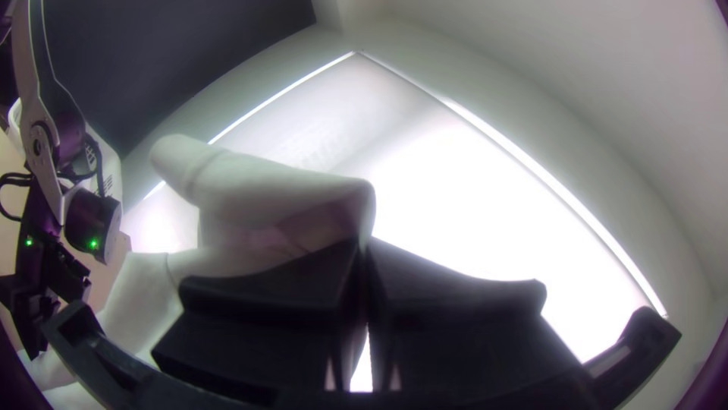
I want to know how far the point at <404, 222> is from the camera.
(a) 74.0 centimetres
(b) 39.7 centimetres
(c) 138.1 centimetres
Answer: (a)
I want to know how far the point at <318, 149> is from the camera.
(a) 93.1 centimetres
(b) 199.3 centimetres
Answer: (a)
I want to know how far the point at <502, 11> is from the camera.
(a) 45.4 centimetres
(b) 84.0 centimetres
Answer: (b)
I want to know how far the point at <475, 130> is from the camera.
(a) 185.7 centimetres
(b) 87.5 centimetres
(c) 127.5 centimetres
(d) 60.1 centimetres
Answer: (b)
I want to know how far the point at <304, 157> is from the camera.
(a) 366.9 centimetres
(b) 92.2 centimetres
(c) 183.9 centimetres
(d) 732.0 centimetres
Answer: (b)
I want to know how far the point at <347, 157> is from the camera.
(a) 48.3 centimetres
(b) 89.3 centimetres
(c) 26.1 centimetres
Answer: (b)
